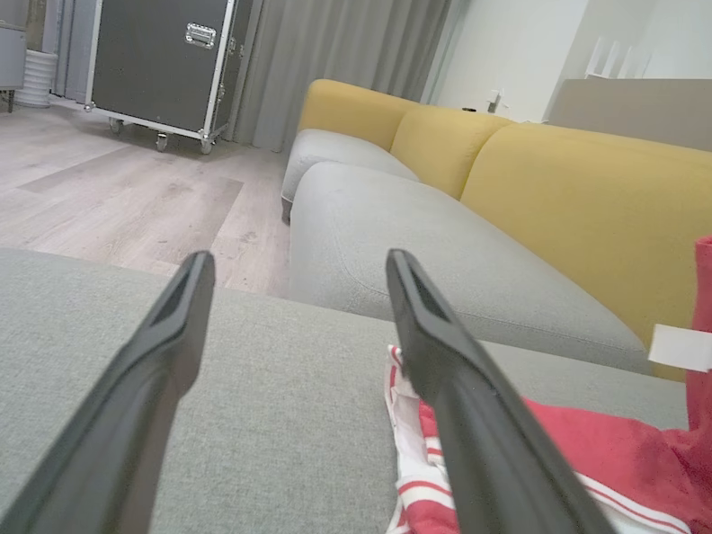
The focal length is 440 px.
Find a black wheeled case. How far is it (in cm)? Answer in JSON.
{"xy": [165, 13], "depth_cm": 235.5}
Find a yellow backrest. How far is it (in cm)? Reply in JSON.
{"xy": [620, 182], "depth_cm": 93.1}
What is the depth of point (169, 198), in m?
1.837
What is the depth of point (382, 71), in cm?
353.8
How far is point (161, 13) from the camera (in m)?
2.358
